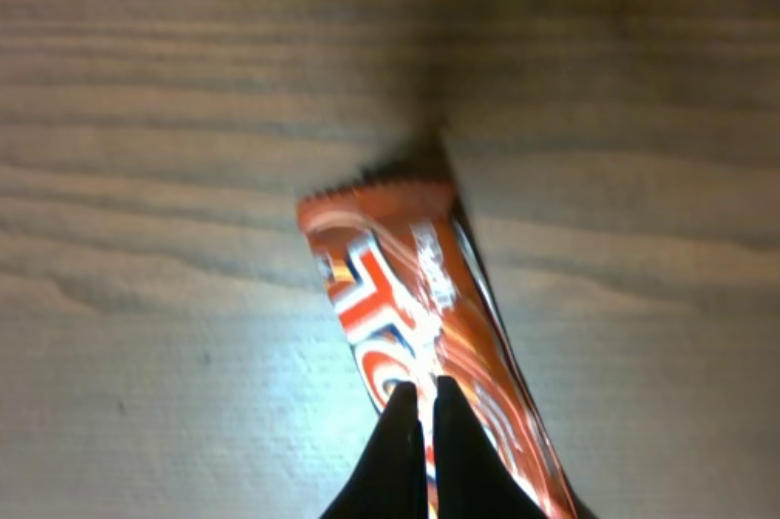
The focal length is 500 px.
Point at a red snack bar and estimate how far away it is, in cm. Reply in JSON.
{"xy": [405, 281], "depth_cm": 14.5}
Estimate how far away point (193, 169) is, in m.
0.16
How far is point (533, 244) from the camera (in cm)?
16.0
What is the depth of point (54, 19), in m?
0.15
